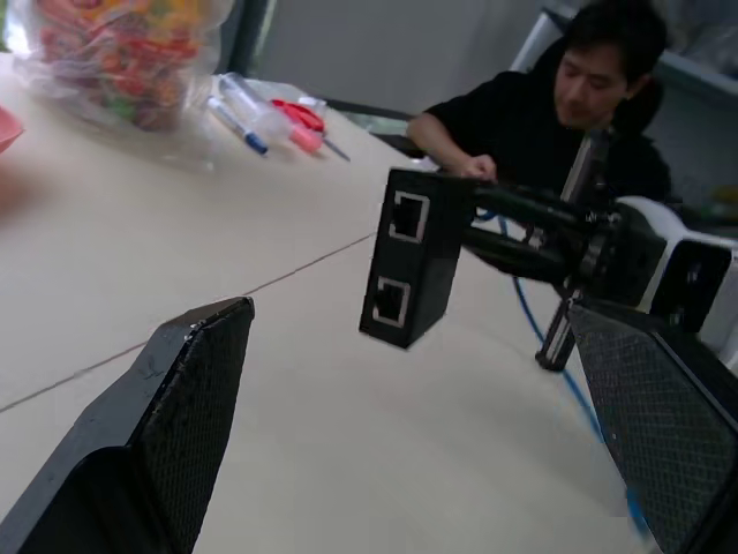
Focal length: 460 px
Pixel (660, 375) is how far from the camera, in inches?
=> About 2.7 inches.
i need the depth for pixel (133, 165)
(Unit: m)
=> About 0.415 meters.
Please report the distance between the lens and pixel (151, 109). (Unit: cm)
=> About 43.7 centimeters.
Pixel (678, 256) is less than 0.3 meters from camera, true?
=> Yes.
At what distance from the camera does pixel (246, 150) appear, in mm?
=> About 552 millimeters.
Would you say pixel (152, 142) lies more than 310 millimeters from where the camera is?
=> Yes.
